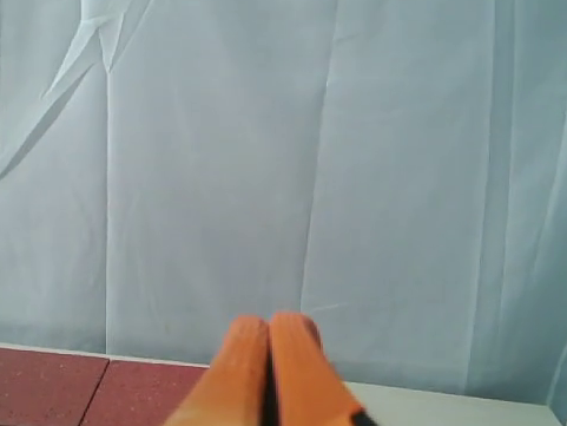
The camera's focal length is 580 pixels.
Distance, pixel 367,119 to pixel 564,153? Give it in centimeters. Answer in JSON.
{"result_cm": 21.9}
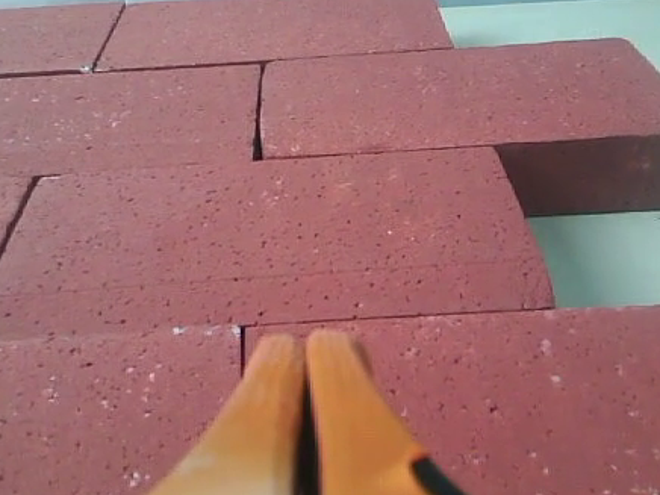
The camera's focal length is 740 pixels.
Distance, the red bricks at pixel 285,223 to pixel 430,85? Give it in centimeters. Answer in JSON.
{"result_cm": 15.5}
